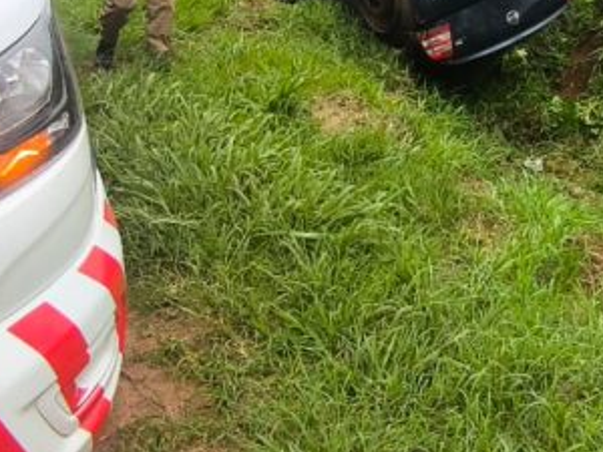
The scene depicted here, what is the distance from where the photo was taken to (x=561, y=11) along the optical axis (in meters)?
4.79

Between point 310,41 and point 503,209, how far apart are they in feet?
7.28

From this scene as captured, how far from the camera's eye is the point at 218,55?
15.8 feet

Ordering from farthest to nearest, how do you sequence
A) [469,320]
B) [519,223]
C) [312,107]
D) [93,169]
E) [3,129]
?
[312,107] > [519,223] > [469,320] > [93,169] > [3,129]

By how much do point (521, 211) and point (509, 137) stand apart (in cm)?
178

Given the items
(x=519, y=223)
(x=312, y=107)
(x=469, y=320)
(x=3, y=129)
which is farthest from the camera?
(x=312, y=107)

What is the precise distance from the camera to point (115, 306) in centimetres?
198

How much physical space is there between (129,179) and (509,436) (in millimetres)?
1841

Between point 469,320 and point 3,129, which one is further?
point 469,320

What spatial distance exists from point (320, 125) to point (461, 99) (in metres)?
1.68

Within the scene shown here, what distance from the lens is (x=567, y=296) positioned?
3049mm

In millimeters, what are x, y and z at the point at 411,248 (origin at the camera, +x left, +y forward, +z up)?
(-418, 3130, -72)

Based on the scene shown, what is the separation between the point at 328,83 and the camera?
14.7ft

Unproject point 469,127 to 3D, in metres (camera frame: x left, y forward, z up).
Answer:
(-1.01, 4.88, 0.59)

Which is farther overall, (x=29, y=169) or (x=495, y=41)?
(x=495, y=41)

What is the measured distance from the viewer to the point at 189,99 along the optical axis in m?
4.16

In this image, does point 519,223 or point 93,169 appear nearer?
point 93,169

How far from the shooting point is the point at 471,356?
103 inches

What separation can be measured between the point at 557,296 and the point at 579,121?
227 centimetres

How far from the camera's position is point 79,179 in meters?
1.85

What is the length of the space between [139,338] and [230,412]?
19.6 inches

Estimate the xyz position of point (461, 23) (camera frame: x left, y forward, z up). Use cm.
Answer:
(-91, 458, 115)

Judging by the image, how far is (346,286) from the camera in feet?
9.76
